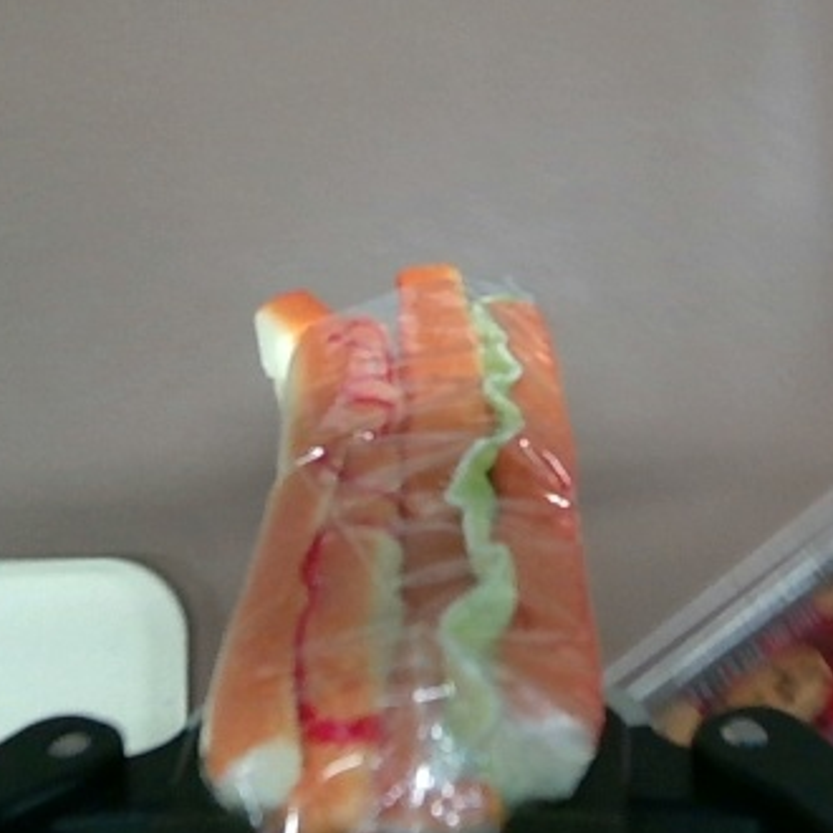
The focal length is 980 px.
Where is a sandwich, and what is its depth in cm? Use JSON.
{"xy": [402, 569], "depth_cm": 11.2}
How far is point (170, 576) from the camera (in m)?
0.414
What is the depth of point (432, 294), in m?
0.172
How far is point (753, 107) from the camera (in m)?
0.442
